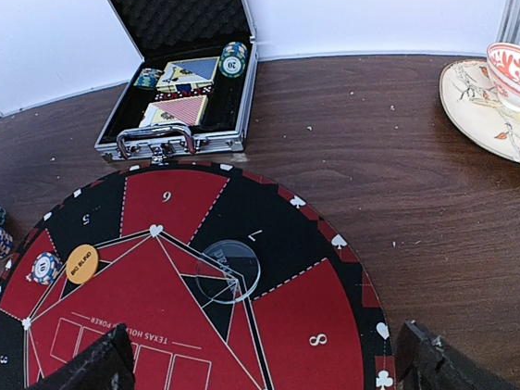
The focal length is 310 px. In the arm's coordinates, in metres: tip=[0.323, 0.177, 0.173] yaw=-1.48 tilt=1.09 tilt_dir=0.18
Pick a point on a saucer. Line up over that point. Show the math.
Saucer: at (517, 136)
Where the gripper would land: (304, 371)
Gap right in the picture ≈ 0.291 m
Gap up in the picture ≈ 0.206 m
Picture right, in the arm's axes = (cos(yaw), sin(yaw)) = (cos(-1.48), sin(-1.48)) = (0.091, -0.996)
Picture up, in the arm's axes = (-sin(yaw), cos(yaw)) = (0.996, 0.091)
Move = gap right * picture right + gap up * picture up = 0.291 * (0.091, -0.996) + 0.206 * (0.996, 0.091) = (0.232, -0.271) m
New position = tip + move = (0.323, 0.177) + (0.232, -0.271) = (0.555, -0.094) m
Length of the move = sqrt(0.232^2 + (-0.271)^2) = 0.357 m
Lined up to begin with (within 0.02 m)? 0.357 >= 0.02, so no
